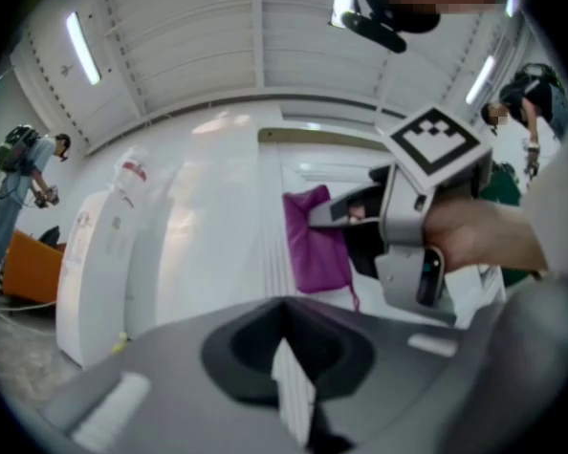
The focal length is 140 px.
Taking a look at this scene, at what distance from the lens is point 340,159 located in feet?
1.113

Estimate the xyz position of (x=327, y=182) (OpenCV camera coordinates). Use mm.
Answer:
(96, -99, 303)

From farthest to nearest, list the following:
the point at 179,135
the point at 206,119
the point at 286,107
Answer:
the point at 286,107 > the point at 206,119 > the point at 179,135

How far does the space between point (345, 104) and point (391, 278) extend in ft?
8.787

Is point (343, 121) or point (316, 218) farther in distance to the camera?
point (343, 121)

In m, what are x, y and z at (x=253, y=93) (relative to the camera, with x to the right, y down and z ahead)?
(-0.396, -1.787, 1.481)

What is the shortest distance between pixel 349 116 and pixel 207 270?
8.705ft

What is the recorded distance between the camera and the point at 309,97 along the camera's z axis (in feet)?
5.517

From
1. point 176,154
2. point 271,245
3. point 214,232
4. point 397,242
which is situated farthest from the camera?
point 176,154

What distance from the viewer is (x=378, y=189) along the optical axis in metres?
0.108

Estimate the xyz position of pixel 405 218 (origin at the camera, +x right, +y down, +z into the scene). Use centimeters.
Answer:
(7.9, -0.5, 7.7)

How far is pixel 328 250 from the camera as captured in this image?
170mm

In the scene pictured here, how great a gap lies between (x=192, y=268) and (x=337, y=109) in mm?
2576

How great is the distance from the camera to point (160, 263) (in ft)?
2.139

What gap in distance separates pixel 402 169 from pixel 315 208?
0.106m

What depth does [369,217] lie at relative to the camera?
118 millimetres

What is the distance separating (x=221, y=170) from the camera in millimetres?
964

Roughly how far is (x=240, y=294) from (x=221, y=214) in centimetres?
46.1

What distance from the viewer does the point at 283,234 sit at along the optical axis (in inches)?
9.29

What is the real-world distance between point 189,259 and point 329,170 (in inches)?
30.35

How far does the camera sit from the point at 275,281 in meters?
0.203

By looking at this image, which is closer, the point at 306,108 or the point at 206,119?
the point at 206,119

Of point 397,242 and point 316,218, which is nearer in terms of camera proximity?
point 397,242
